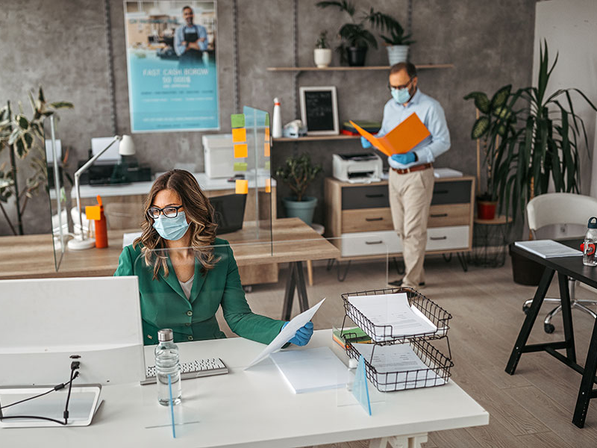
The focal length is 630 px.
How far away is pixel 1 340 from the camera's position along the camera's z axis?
1.57 meters

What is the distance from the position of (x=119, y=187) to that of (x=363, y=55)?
85.2 inches

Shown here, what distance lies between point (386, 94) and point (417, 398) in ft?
12.8

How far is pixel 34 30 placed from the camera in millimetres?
4548

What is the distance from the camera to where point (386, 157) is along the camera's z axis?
213 inches

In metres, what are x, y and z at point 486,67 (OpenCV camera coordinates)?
(1.62, -1.34, 5.45)

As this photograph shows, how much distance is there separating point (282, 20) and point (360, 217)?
1.66m

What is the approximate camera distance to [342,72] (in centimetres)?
516

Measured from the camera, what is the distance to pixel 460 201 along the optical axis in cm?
508

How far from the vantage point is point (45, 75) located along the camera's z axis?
15.2 ft

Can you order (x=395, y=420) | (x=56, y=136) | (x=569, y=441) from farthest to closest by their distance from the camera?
(x=56, y=136) → (x=569, y=441) → (x=395, y=420)

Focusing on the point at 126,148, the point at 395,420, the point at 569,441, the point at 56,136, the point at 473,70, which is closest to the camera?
the point at 395,420

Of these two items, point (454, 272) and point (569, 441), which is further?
point (454, 272)

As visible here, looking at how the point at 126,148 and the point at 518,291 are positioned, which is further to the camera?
the point at 518,291

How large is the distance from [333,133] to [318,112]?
208 millimetres

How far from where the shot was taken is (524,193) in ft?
15.3

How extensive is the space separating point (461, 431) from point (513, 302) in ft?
6.09

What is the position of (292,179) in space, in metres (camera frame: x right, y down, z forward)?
(-0.05, -0.36, 5.14)

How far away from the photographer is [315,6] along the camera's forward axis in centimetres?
498

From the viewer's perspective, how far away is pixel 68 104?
14.7ft

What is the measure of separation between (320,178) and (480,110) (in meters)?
1.40

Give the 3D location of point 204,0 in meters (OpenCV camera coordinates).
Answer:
(-0.71, -1.69, 4.76)

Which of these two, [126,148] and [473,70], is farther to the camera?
[473,70]
